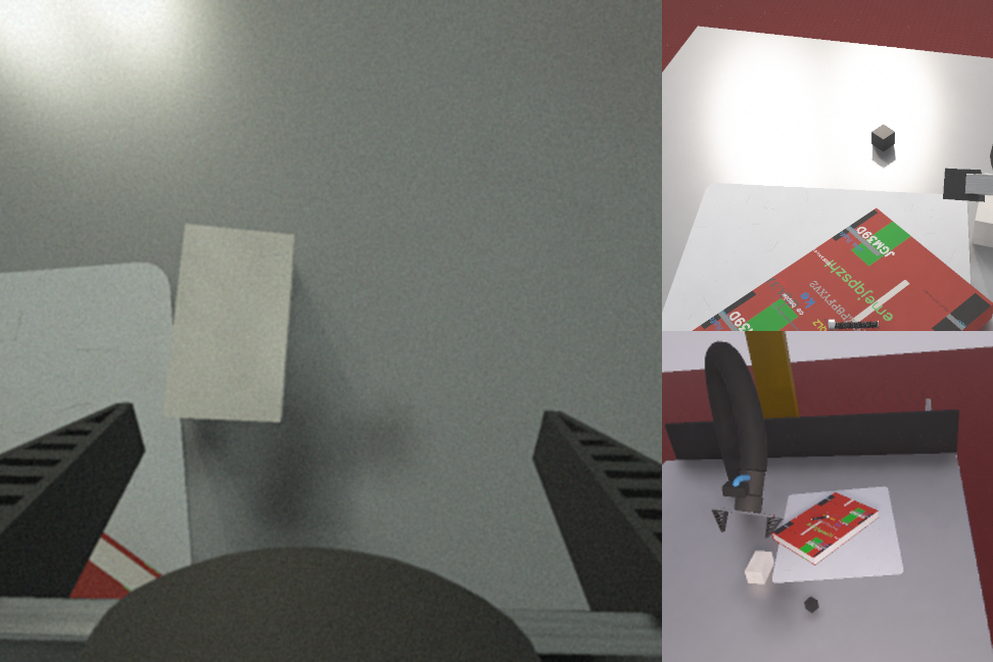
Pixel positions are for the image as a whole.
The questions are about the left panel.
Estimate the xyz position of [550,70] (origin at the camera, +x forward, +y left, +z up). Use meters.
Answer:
(0.242, -0.125, 0.148)

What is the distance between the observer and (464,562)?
0.199 metres

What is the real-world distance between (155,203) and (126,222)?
0.62 inches

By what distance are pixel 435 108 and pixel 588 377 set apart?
0.531 feet

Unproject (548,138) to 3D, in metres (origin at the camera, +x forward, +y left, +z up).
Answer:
(0.235, -0.120, 0.106)

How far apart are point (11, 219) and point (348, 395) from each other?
0.170 metres

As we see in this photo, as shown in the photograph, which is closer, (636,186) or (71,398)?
(71,398)

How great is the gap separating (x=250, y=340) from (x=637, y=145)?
0.242 meters

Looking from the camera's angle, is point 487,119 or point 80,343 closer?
point 80,343

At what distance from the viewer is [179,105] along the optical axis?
219 mm

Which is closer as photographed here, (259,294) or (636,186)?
(259,294)

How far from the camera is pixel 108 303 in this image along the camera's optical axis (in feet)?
0.659

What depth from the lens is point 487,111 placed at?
9.21 inches

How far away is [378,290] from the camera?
214 millimetres

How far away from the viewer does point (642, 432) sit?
21.5 centimetres

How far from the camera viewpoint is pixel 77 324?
19.8 centimetres

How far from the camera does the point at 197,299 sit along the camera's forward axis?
0.168 m

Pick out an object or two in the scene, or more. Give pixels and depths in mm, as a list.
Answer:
- block (231,325): 168 mm
